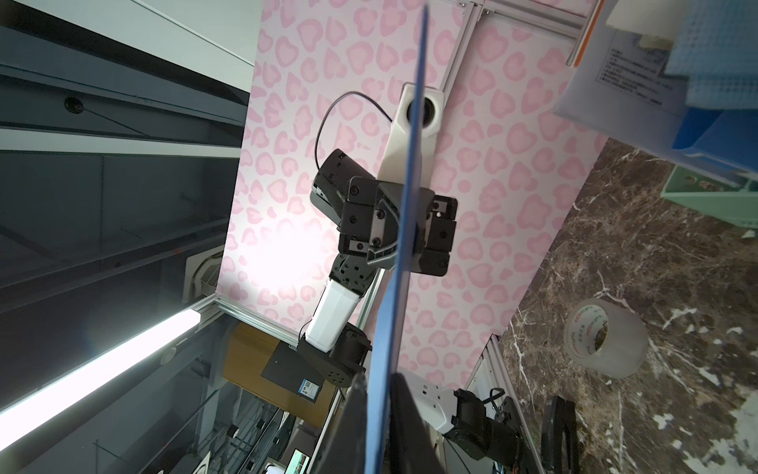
- With the gripper at the image centre, which of its sides is more likely to bump the tape roll, left or right?
- Right.
- Hand placement for shoving the tape roll toward the gripper: left or right side of it, from the camera's view?
- Right.
